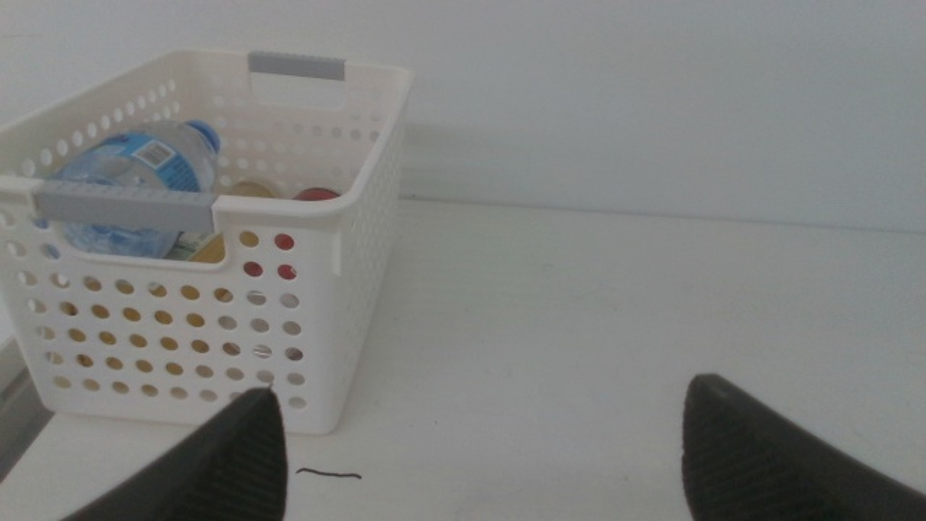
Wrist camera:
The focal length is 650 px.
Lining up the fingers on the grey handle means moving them 130 millimetres to the left and 31 millimetres up.
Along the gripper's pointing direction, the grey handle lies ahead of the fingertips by 421 millimetres.
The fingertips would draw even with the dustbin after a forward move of 188 millimetres.
